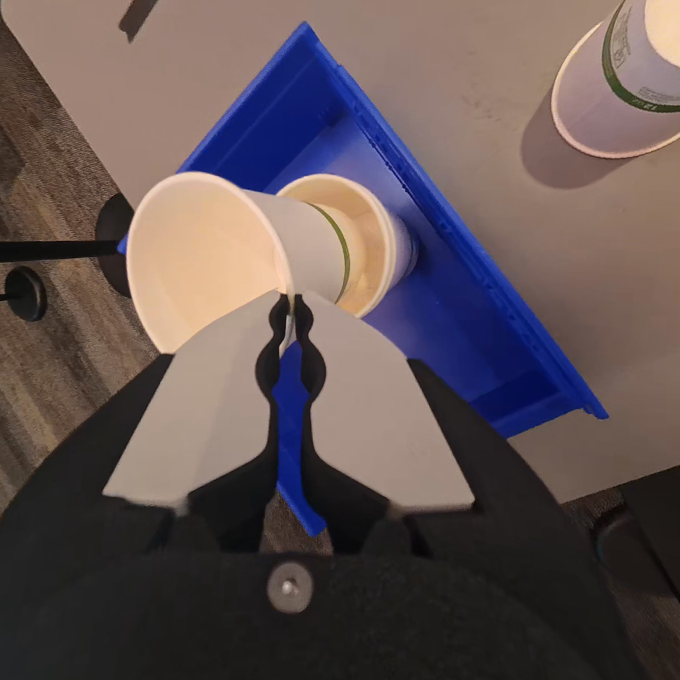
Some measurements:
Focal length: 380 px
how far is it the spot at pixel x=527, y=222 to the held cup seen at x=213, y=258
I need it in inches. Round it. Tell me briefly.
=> Just about 10 inches.
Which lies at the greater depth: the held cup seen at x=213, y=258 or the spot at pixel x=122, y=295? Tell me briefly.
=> The spot at pixel x=122, y=295, it's more distant.
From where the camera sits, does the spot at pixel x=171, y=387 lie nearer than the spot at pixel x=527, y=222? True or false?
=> True
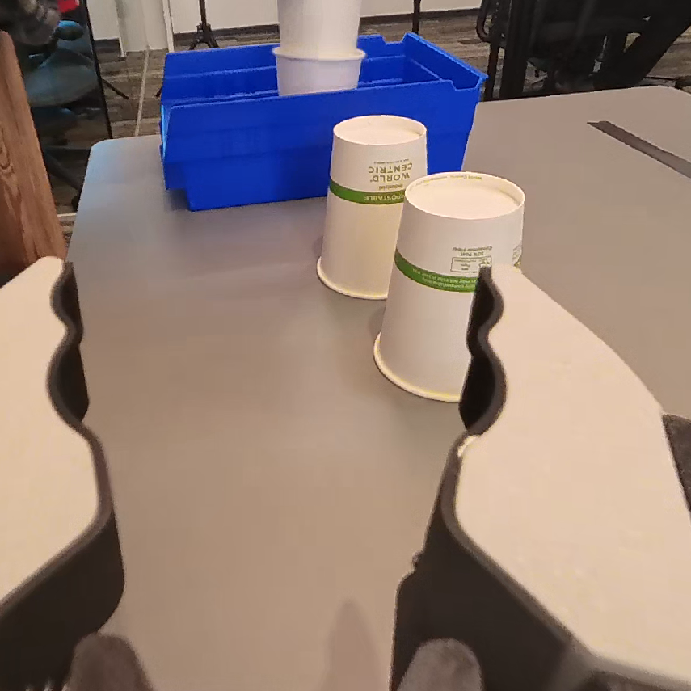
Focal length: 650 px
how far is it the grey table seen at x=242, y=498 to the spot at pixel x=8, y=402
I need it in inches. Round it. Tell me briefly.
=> Just about 10 inches.
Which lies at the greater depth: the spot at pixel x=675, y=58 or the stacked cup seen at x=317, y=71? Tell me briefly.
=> The spot at pixel x=675, y=58, it's more distant.
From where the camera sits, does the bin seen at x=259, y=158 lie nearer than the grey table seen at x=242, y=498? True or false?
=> False
